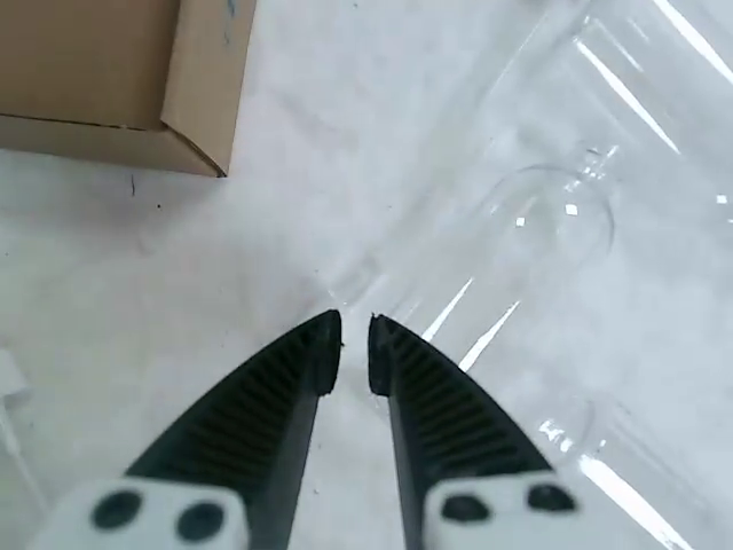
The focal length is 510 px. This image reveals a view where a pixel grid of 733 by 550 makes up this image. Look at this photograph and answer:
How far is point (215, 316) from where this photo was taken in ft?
0.62

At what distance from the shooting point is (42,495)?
0.19 meters

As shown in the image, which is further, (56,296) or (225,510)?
(56,296)

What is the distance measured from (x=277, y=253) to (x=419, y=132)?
7.0 centimetres

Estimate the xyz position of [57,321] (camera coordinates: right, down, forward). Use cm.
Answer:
(-11.8, 1.7, 19.1)

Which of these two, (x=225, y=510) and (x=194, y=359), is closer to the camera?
(x=225, y=510)

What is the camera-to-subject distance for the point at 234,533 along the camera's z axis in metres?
0.07

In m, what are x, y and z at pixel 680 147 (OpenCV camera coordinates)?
(0.113, -0.047, 0.192)

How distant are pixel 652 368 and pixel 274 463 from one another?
0.503ft

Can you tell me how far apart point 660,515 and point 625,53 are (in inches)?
6.66

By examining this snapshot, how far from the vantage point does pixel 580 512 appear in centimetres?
7.3

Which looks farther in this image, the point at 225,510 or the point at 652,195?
the point at 652,195

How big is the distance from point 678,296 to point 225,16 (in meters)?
0.18

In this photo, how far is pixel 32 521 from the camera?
188 mm

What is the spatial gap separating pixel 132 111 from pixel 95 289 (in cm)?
8.2

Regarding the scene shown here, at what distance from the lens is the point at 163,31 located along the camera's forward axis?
140 mm

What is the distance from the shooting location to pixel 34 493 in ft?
0.62

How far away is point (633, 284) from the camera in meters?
0.19

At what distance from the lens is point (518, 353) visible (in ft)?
0.62

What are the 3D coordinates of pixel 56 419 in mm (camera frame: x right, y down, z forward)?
(-117, 53, 190)
